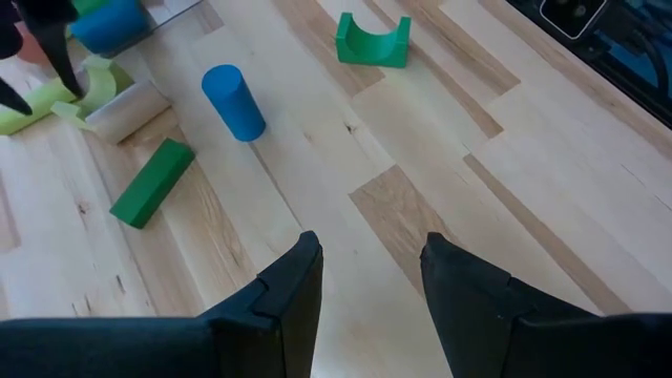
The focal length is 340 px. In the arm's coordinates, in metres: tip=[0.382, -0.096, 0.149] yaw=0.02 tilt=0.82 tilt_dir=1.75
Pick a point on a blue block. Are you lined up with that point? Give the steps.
Blue block: pixel (108, 29)
Spot straight below the gripper: (388, 309)
Gap right in the image ≈ -0.246 m
Gap up in the image ≈ 0.249 m
Image right, in the arm's axes = (cos(yaw), sin(yaw)) = (cos(0.02), sin(0.02)) = (1.000, 0.020)
Image up, in the arm's axes = (-sin(yaw), cos(yaw)) = (-0.020, 1.000)
Move = gap right × image right + gap up × image up = -0.246 × (1.000, 0.020) + 0.249 × (-0.020, 1.000) = (-0.251, 0.244) m
Goal = tip + move = (0.382, -0.096) + (-0.251, 0.244) = (0.131, 0.148) m
Length of the move = √((-0.251)² + 0.244²) = 0.350 m
Lined up (within 0.02 m)? 0.350 ≥ 0.02, so no
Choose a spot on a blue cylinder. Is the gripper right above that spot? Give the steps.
Blue cylinder: pixel (223, 84)
Spot straight below the gripper: (388, 309)
Gap right in the image ≈ -0.102 m
Gap up in the image ≈ 0.140 m
Image right, in the arm's axes = (cos(yaw), sin(yaw)) = (cos(0.02), sin(0.02)) = (1.000, 0.020)
Image up, in the arm's axes = (-sin(yaw), cos(yaw)) = (-0.020, 1.000)
Move = gap right × image right + gap up × image up = -0.102 × (1.000, 0.020) + 0.140 × (-0.020, 1.000) = (-0.105, 0.138) m
Goal = tip + move = (0.382, -0.096) + (-0.105, 0.138) = (0.277, 0.042) m
Length of the move = √((-0.105)² + 0.138²) = 0.173 m
Lined up (within 0.02 m)? 0.173 ≥ 0.02, so no
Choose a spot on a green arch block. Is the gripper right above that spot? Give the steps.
Green arch block: pixel (368, 48)
Spot straight below the gripper: (388, 309)
Gap right in the image ≈ -0.003 m
Gap up in the image ≈ 0.215 m
Image right, in the arm's axes = (cos(yaw), sin(yaw)) = (cos(0.02), sin(0.02)) = (1.000, 0.020)
Image up, in the arm's axes = (-sin(yaw), cos(yaw)) = (-0.020, 1.000)
Move = gap right × image right + gap up × image up = -0.003 × (1.000, 0.020) + 0.215 × (-0.020, 1.000) = (-0.007, 0.215) m
Goal = tip + move = (0.382, -0.096) + (-0.007, 0.215) = (0.375, 0.119) m
Length of the move = √((-0.007)² + 0.215²) = 0.215 m
Lined up (within 0.02 m)? 0.215 ≥ 0.02, so no
